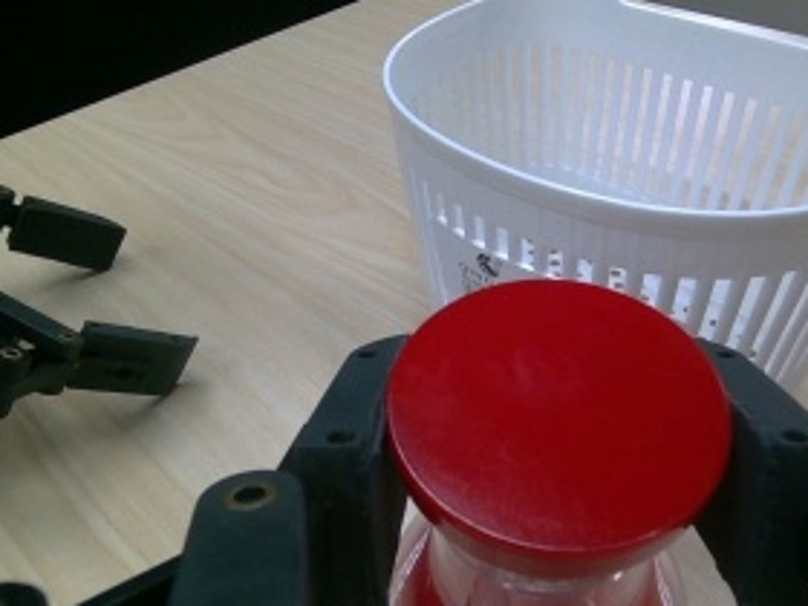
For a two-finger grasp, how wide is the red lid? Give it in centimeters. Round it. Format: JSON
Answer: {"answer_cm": 4}
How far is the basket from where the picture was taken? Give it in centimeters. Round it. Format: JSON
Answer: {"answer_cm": 24}
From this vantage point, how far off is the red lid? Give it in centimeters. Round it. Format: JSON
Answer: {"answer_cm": 7}
